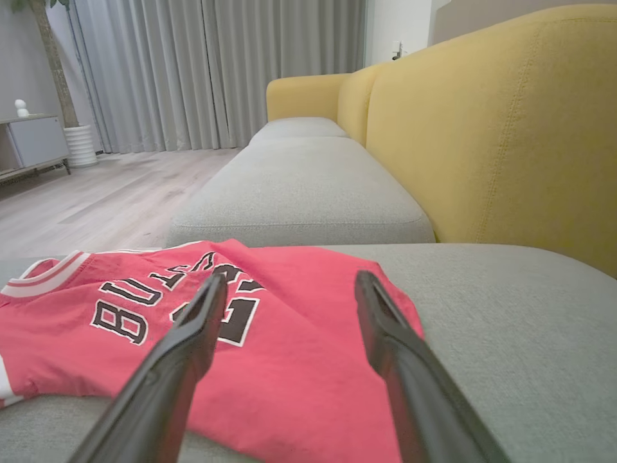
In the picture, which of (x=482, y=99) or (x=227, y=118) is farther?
(x=227, y=118)

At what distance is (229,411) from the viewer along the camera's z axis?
0.571 ft

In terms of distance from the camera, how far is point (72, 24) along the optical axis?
3.050m

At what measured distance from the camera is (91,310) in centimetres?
26.4

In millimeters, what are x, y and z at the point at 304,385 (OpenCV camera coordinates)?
(-3, 98, 194)

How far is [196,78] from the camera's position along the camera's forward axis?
3278 millimetres

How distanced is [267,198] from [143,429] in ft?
2.088

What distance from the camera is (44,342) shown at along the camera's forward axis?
230 millimetres

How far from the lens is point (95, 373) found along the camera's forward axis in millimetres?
194

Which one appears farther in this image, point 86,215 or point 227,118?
point 227,118

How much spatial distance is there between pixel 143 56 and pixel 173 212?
8.039ft

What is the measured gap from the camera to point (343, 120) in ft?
6.878

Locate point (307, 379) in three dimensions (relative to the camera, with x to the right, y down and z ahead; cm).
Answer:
(-0.1, 9.6, 19.8)

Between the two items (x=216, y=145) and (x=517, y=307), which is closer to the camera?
(x=517, y=307)

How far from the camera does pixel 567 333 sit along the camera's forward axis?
0.265 m

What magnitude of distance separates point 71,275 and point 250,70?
343.3cm

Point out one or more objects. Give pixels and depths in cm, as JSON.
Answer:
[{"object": "red cloth", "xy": [273, 360], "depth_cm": 21.6}]

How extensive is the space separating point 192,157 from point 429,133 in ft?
9.083
